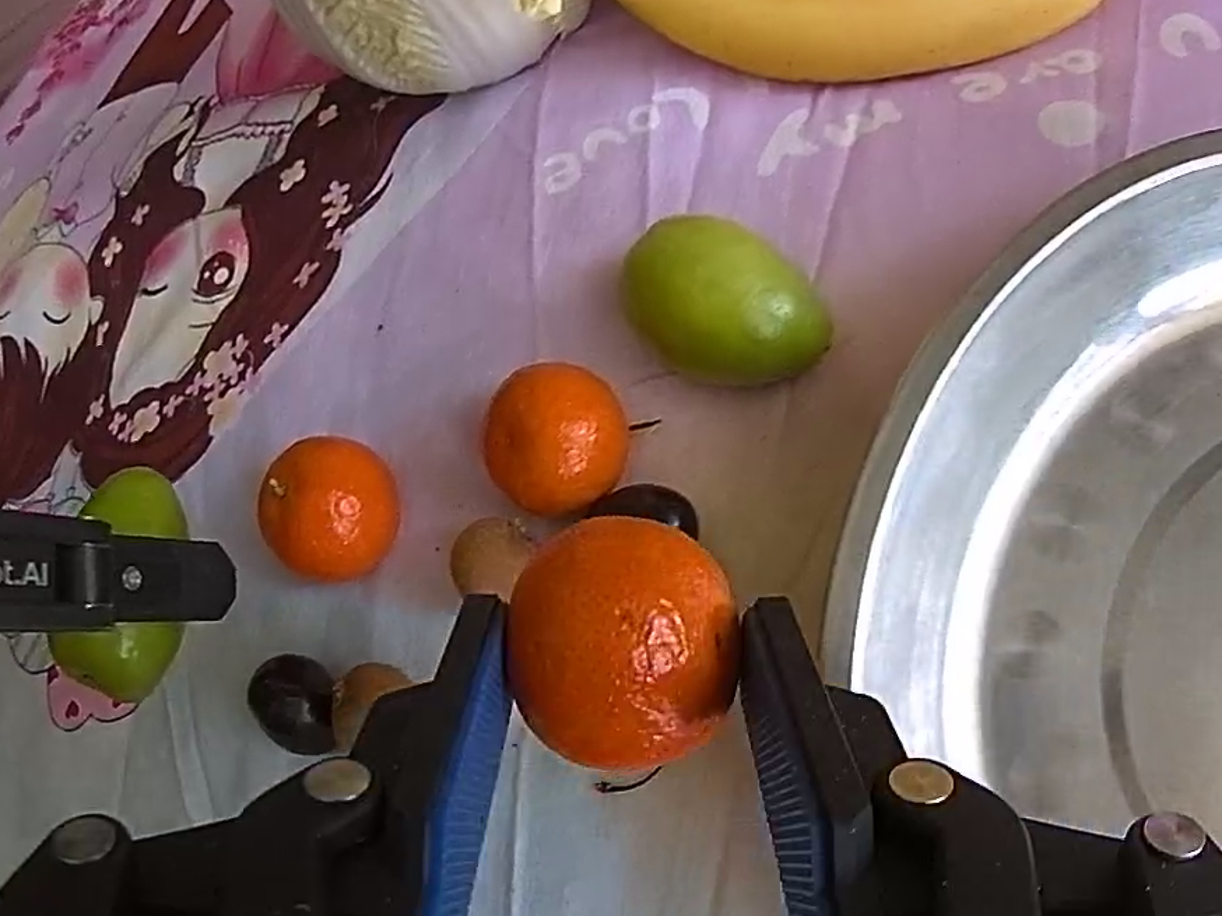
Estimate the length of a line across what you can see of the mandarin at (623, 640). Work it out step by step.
Actual size ≈ 3.7 cm
Edges: (623, 516), (623, 774)
Size in the image = 774 - 516 = 258 px
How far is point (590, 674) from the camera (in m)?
0.108
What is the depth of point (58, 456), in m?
0.316
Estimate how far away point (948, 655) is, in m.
0.166
